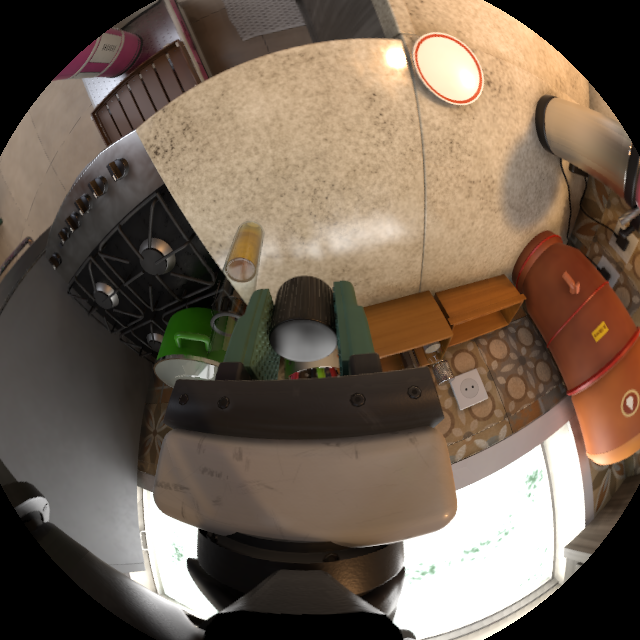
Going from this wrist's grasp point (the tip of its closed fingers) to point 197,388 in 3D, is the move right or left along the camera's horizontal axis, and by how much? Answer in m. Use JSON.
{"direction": "left", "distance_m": 0.036}

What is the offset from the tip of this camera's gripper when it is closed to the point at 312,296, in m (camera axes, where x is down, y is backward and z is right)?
(-0.005, 0.022, 0.005)

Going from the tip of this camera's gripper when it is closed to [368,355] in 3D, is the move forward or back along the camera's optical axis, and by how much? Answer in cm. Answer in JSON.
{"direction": "back", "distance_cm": 5.3}

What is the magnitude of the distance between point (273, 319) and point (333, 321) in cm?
3.1

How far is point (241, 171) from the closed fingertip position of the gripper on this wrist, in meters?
0.23

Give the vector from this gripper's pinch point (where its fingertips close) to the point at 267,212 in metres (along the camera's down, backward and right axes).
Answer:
(-0.146, -0.144, -0.066)

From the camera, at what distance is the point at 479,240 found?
339 millimetres

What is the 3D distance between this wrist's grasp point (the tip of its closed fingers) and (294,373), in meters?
0.23

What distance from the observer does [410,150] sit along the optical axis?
0.21 metres

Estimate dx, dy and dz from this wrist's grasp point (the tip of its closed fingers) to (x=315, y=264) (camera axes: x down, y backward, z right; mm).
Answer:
(-88, -229, 1)

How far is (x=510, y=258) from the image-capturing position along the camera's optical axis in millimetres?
379

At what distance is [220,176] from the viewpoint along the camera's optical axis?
0.22m

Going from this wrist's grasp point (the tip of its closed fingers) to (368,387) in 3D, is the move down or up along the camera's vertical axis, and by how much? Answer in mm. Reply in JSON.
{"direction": "down", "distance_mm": 27}

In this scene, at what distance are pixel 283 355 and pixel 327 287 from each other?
4.6 centimetres

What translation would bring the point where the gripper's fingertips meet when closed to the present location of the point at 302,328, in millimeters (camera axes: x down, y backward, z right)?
(10, 29, 1)

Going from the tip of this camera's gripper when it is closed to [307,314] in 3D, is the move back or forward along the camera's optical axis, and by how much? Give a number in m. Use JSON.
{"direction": "back", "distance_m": 0.032}

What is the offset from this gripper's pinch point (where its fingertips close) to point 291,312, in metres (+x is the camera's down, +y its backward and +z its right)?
(0.003, 0.030, -0.005)

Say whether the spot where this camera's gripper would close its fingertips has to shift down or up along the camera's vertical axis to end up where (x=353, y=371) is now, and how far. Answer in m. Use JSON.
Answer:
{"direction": "down", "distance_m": 0.024}

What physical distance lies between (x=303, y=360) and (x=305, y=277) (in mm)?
47

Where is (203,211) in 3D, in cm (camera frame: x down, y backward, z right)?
(-15.6, -25.3, -16.7)
